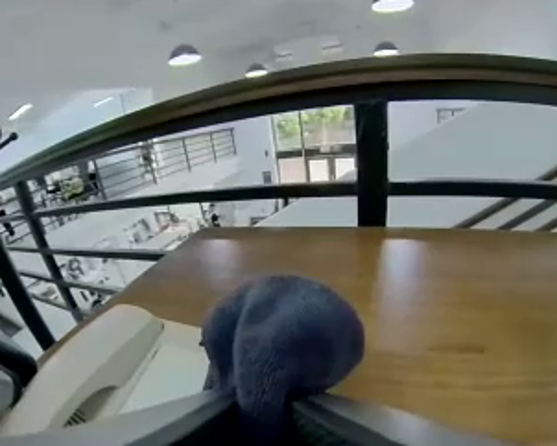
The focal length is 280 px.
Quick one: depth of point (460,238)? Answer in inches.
About 16.5 inches.
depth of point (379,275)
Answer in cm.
It's about 35.4 centimetres away.
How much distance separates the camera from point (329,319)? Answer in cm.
Somewhere near 10.4 centimetres.
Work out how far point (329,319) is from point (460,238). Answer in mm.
Around 421 millimetres.
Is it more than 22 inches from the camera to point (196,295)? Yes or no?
no
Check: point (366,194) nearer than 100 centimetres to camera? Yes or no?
yes
